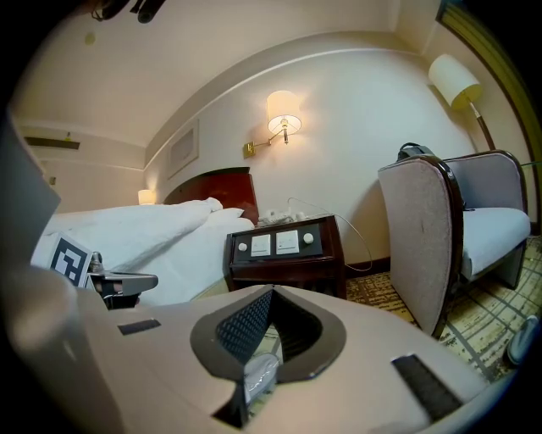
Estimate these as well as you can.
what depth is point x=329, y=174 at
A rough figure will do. approximately 84 cm
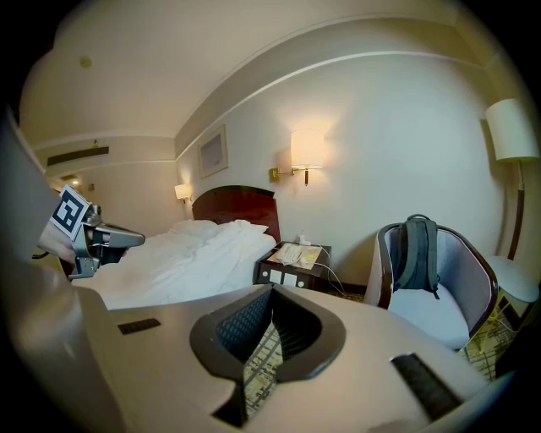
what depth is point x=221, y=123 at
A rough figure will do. approximately 144 cm
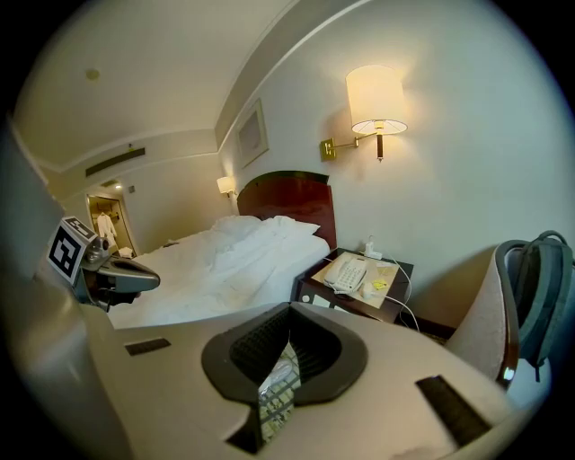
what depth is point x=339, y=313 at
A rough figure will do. approximately 8 cm
